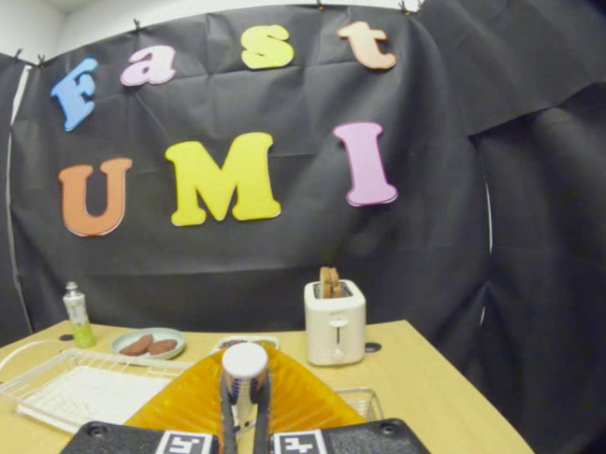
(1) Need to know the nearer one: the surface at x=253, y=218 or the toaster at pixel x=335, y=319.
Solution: The toaster at pixel x=335, y=319
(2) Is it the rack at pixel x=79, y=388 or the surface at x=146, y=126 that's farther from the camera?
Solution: The surface at x=146, y=126
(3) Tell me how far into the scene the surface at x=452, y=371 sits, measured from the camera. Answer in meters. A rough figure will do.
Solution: 0.47m
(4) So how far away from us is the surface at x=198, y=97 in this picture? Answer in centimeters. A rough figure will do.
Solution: 89cm
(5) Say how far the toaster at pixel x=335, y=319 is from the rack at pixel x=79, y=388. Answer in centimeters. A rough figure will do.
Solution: 53cm
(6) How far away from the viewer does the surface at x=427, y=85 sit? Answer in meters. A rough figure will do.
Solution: 0.90m
